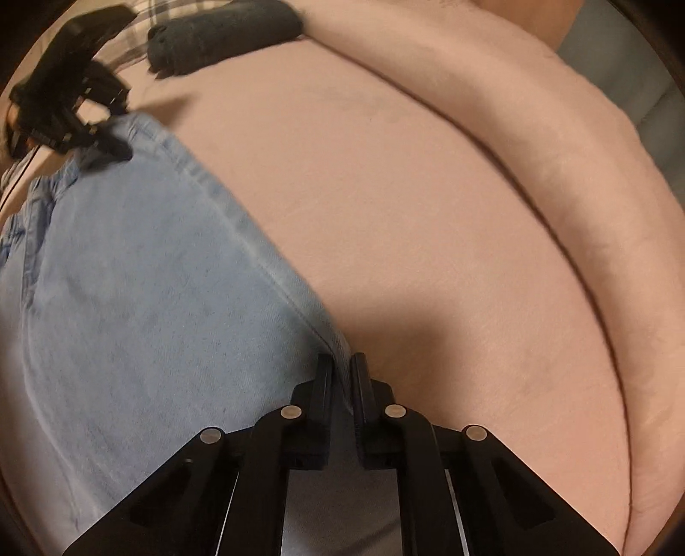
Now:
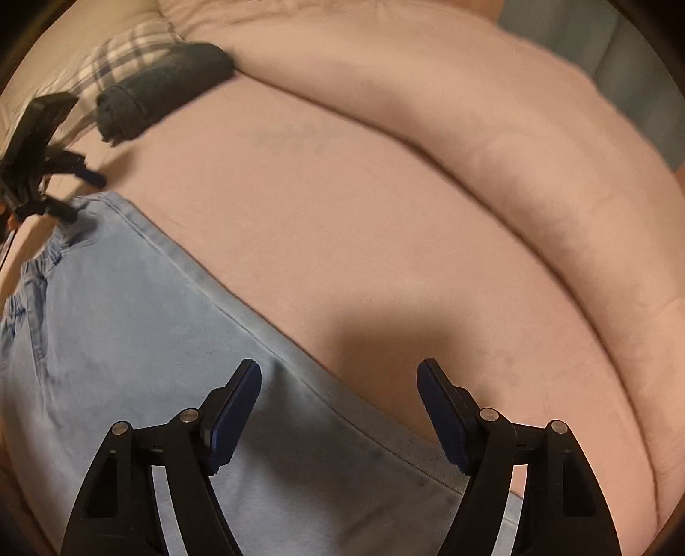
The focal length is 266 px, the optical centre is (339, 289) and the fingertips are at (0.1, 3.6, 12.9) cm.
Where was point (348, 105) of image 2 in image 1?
[424, 91]
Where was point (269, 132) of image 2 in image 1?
[333, 98]
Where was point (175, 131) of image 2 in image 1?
[232, 76]
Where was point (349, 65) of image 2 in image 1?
[435, 53]
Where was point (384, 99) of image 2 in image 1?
[463, 92]
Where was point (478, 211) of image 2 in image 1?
[533, 221]
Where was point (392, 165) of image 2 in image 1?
[460, 157]
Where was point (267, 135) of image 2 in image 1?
[331, 101]
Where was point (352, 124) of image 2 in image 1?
[422, 110]
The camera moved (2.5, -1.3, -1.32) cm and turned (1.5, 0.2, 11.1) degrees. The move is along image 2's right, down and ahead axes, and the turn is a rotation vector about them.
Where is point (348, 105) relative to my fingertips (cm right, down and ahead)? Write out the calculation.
Same point in image 1: (424, 91)
Lens distortion: too large to triangulate
Estimated depth ~ 15.9 cm
Right of the camera ~ 0.7 cm
Down from the camera ~ -13.4 cm
From the fingertips = (right, down, depth) - fingertips = (0.7, -13.4, 15.9) - (0.1, 3.6, 12.9) = (0.6, -17.0, 3.0) cm
Between the fingers? no
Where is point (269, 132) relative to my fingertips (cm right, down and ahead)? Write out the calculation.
Same point in image 1: (333, 98)
Lens distortion: too large to triangulate
Estimated depth ~ 17.4 cm
Right of the camera ~ -5.5 cm
Down from the camera ~ -12.2 cm
From the fingertips = (right, down, depth) - fingertips = (-5.5, -12.2, 17.4) - (0.1, 3.6, 12.9) = (-5.6, -15.8, 4.5) cm
Between the fingers? no
